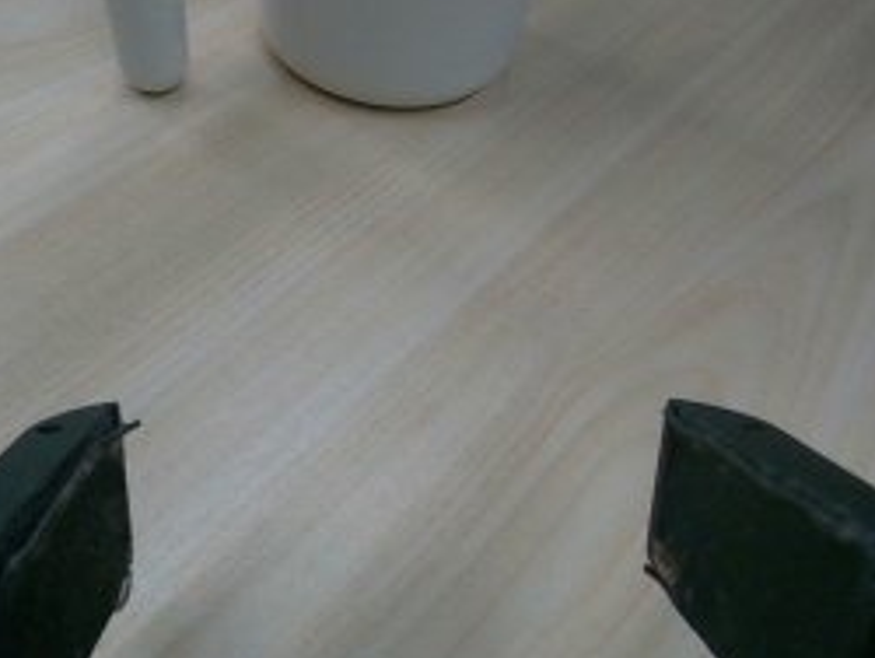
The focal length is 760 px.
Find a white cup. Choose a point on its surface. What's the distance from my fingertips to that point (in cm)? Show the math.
Where the fingertips would meet: at (397, 442), depth: about 11.4 cm
White cup: at (397, 36), depth: about 17.5 cm
Forward = object depth - fingertip depth = 17.5 - 11.4 = 6.1 cm
Right of the fingertips: about 0.5 cm
Down from the fingertips: about -9.0 cm
Straight-line distance = sqrt(forward^2 + right^2 + down^2) = sqrt(6.1^2 + 0.5^2 + (-9.0)^2) = 10.9 cm
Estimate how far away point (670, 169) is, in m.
0.19
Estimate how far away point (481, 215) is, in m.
0.18
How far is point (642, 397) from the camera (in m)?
0.15
